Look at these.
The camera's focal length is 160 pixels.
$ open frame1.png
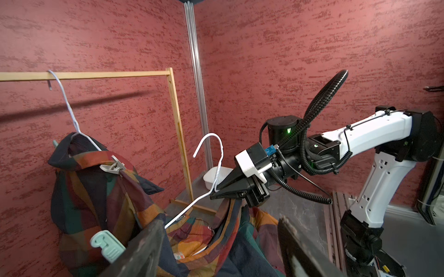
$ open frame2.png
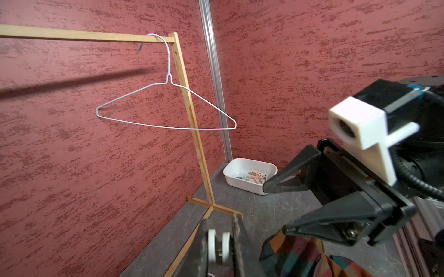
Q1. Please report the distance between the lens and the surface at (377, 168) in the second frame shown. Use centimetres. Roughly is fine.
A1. 15

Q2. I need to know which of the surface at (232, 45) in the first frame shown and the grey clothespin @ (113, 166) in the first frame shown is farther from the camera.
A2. surface at (232, 45) in the first frame shown

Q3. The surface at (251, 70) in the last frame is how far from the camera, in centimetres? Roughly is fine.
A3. 73

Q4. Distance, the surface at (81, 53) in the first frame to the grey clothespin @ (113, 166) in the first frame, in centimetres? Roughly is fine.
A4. 42

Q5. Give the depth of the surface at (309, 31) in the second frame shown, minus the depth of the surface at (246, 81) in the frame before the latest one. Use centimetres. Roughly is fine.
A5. -26

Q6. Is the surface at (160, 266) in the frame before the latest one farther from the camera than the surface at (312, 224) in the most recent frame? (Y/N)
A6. Y

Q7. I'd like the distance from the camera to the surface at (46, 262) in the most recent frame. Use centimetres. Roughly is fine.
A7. 36

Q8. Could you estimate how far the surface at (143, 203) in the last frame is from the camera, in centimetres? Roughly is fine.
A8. 55

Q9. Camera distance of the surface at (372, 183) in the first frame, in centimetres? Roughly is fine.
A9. 43

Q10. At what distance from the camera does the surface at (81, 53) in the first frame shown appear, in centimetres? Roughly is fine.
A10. 46

